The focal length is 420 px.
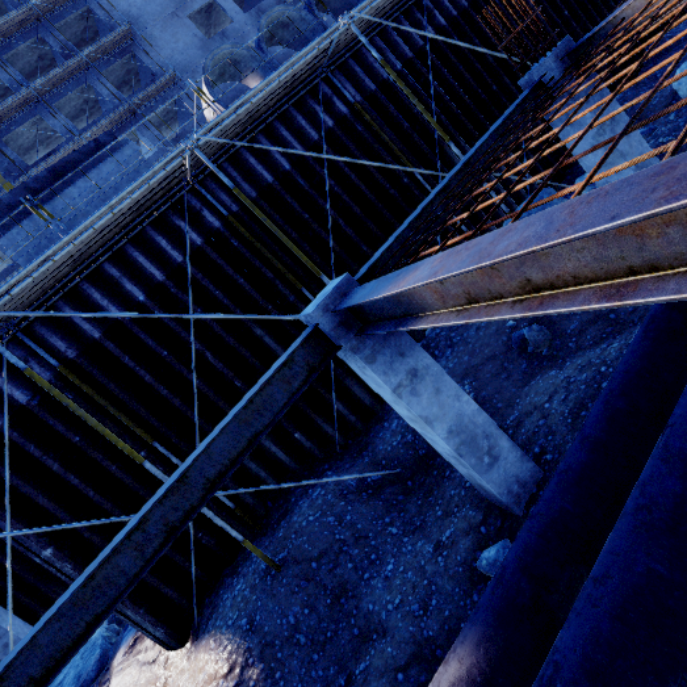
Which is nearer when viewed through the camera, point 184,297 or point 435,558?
point 435,558

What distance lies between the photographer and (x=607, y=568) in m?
2.67

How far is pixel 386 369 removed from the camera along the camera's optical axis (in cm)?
463

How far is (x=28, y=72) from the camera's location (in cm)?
3025

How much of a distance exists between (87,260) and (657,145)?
40.5ft

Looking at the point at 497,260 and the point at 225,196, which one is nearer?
the point at 497,260

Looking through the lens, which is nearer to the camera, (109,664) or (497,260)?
(497,260)

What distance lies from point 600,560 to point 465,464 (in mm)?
2245

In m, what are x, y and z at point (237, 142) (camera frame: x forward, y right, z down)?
(6.84, -1.77, -3.37)

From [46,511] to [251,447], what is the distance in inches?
215

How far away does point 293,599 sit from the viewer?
663cm

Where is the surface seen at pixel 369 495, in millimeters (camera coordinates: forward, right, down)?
(7534, 469, 2628)

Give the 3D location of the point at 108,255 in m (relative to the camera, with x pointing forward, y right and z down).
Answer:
(7.61, -4.24, -1.62)

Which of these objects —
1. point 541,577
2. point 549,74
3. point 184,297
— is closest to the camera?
point 541,577

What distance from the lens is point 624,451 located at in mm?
4036

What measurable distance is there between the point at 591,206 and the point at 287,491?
8049mm

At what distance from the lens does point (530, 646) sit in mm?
3578

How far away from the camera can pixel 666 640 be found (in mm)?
2312

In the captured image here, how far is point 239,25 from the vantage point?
32.0m

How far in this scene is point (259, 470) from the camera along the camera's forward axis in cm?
855

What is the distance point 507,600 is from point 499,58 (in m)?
12.6

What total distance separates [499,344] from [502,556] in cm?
387

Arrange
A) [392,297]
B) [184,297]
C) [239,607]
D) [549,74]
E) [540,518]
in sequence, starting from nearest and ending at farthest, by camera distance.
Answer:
[392,297], [540,518], [549,74], [239,607], [184,297]
